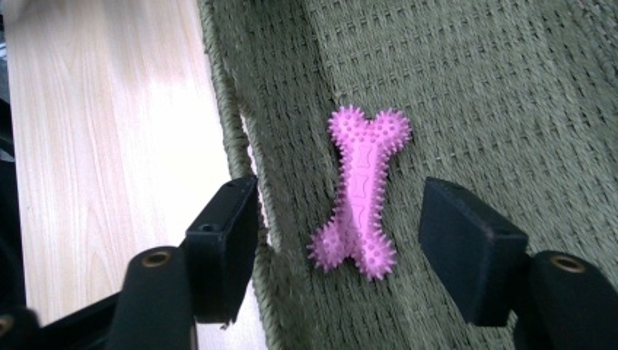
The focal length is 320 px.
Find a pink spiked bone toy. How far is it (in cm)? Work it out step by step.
Position in the image: (369, 140)
Edge pixels: (351, 256), (368, 120)
Apparent size = √((368 − 351)² + (256 − 120)²) = 137 px
Physical size ≈ 9.4 cm
Depth = focal length × physical size ÷ apparent size = 320 × 9.4 ÷ 137 = 22.0 cm
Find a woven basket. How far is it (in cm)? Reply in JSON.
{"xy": [494, 69], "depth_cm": 24.6}
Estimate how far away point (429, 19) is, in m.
0.261
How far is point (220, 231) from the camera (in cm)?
7.0
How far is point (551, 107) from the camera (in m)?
0.233
